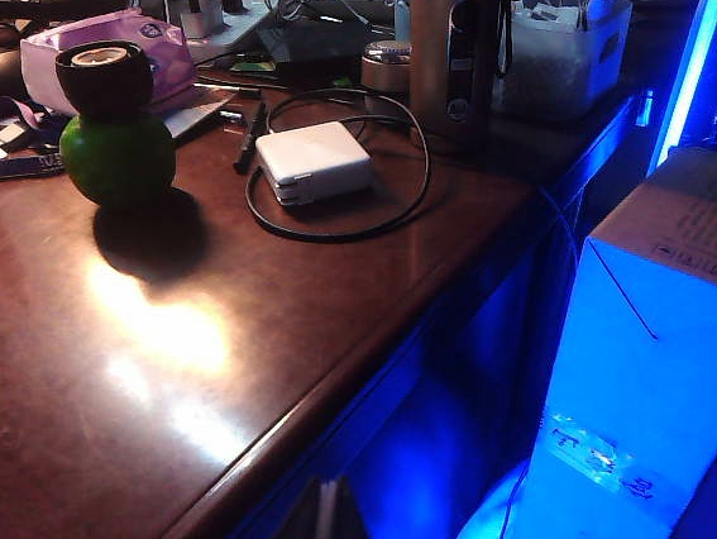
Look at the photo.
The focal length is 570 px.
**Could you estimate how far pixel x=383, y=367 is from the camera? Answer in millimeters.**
around 329 mm

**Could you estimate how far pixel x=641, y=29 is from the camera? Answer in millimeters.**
around 819 mm

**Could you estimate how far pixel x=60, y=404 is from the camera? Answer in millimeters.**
around 307 mm

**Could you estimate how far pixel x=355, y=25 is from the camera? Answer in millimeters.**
around 744 mm

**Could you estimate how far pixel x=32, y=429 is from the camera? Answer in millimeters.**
around 295 mm

